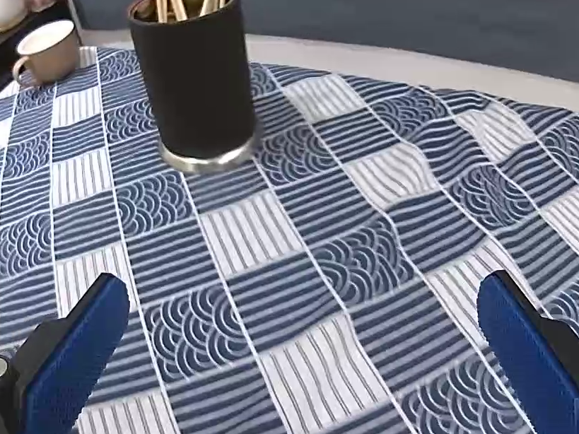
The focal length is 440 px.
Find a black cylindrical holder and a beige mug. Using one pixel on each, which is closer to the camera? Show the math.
Black cylindrical holder: pixel (194, 62), depth ≈ 36.3 cm
Beige mug: pixel (49, 49), depth ≈ 55.6 cm
Comparison: 36.3 < 55.6
Closer: black cylindrical holder
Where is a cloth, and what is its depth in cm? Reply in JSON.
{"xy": [300, 410], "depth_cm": 26.0}
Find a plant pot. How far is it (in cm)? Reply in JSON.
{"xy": [6, 8], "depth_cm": 61.5}
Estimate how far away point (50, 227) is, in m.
0.389
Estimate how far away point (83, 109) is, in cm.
53.9
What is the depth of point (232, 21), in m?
0.367
